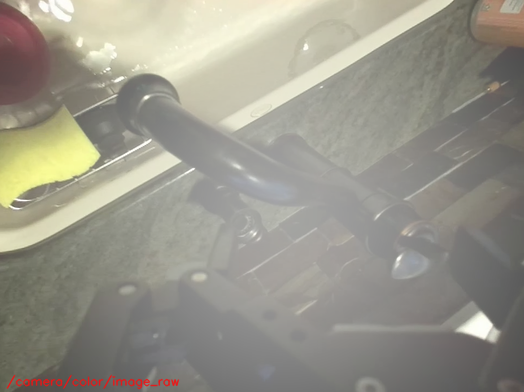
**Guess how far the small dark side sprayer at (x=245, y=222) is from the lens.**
36.8 cm.

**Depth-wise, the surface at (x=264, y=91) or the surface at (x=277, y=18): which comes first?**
The surface at (x=264, y=91).

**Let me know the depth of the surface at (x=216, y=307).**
9.9 cm.

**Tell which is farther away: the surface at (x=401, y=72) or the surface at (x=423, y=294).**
The surface at (x=401, y=72).

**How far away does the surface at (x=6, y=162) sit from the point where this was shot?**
42.1 cm.

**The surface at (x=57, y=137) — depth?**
43.3 cm.

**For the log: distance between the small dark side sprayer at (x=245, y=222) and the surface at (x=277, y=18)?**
41.8 cm.

